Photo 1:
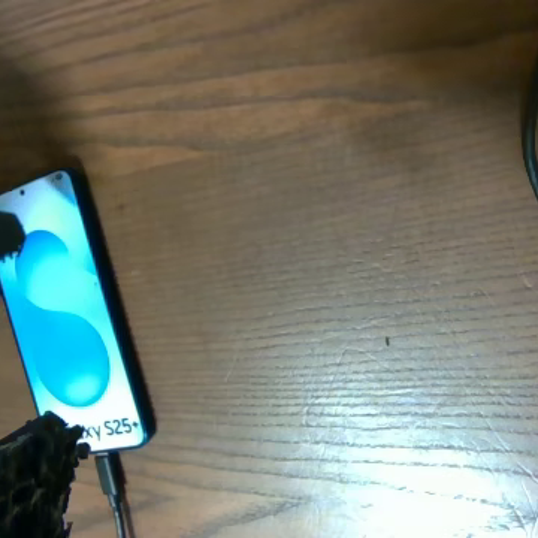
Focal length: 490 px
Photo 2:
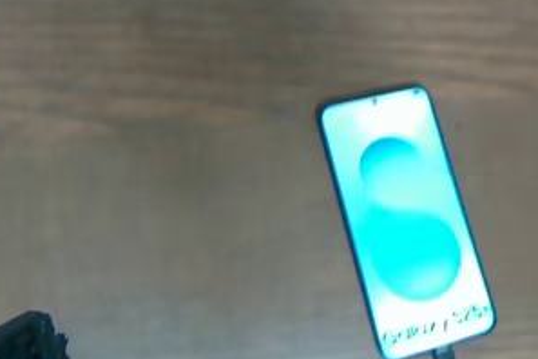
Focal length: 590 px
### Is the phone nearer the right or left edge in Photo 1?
Left

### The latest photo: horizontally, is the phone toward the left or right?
Right

